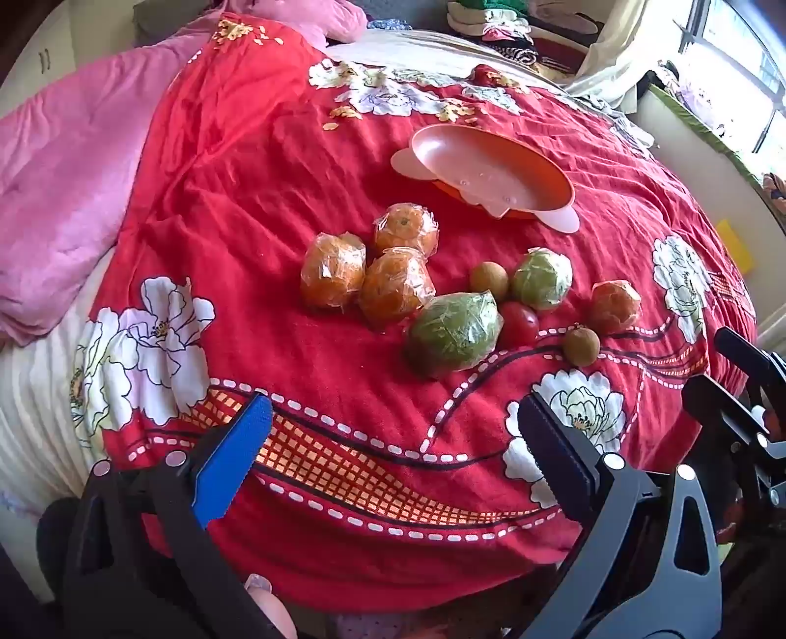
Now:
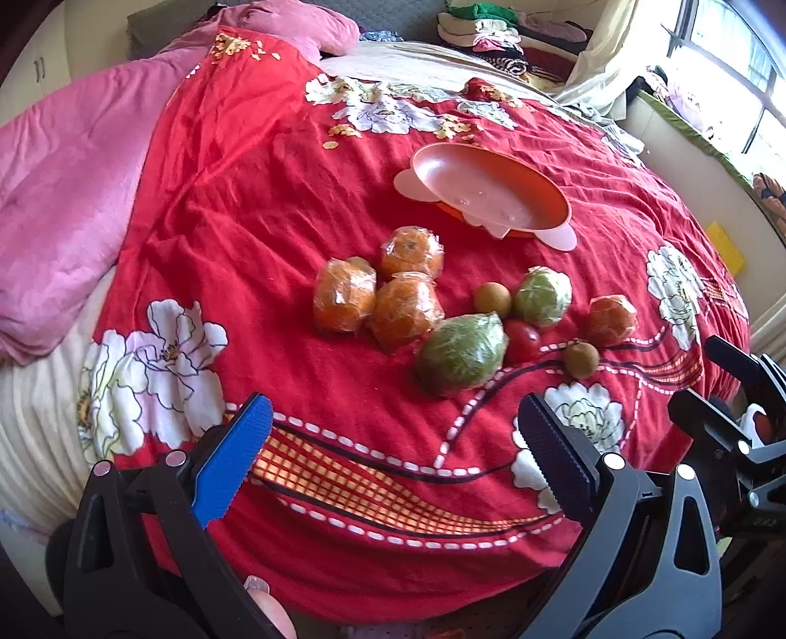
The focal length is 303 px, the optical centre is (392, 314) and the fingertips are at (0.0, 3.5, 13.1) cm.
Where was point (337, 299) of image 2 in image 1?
[324, 273]
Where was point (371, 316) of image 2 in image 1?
[358, 291]
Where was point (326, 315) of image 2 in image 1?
[313, 290]
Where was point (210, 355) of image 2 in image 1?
[198, 330]
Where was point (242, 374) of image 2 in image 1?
[228, 350]
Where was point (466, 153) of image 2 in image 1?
[468, 135]
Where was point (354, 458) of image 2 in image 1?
[336, 439]
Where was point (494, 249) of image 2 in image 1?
[494, 230]
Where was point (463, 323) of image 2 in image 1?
[454, 301]
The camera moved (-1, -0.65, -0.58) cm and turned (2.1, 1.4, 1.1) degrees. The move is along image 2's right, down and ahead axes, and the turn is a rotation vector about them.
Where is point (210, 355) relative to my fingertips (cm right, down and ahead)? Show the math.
Match in image 1: (198, 330)
Lens distortion: too large to triangulate
Estimated depth: about 14.7 cm
Right of the camera: about -10.2 cm
Down from the camera: about 2.3 cm
From the fingertips = (right, down, depth) - fingertips = (-10.2, 2.3, 14.7) - (0.0, 3.5, 13.1) = (-10.2, -1.2, 1.6) cm
Would closing now pinch that exact spot? no
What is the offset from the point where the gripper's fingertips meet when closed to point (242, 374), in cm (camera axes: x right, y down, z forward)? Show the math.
Match in image 1: (228, 350)
Lens distortion: too large to triangulate
Estimated depth: about 14.5 cm
Right of the camera: about -8.0 cm
Down from the camera: about 3.2 cm
From the fingertips = (right, down, depth) - fingertips = (-8.0, 3.2, 14.5) - (0.0, 3.5, 13.1) = (-8.0, -0.3, 1.4) cm
Would closing now pinch that exact spot? no
